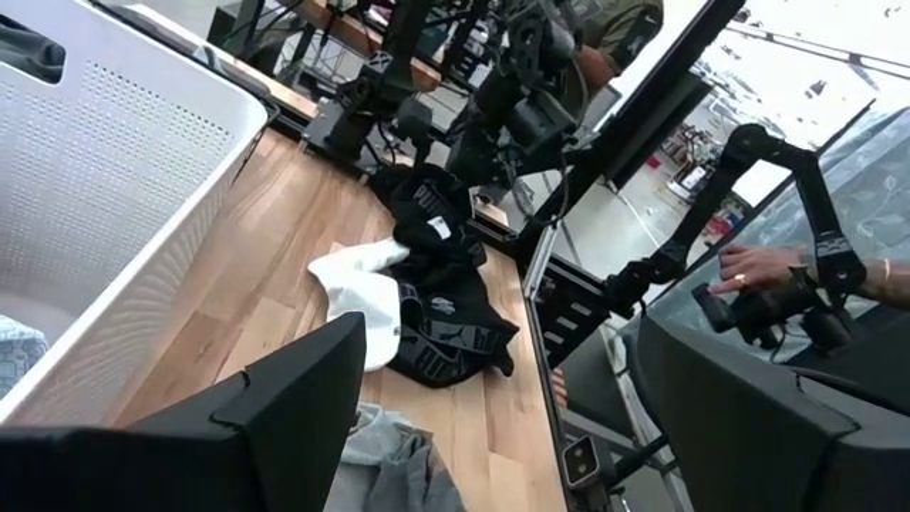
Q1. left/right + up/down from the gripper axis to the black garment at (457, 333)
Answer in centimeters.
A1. The gripper should go 1.2 cm left and 20.7 cm down.

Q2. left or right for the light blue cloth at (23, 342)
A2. left

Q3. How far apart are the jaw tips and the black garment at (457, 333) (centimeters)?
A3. The black garment at (457, 333) is 42.9 cm away.

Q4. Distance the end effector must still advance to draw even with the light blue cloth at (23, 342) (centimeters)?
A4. It's 5.9 cm.

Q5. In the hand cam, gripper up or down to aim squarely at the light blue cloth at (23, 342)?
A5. Down from the camera's view.

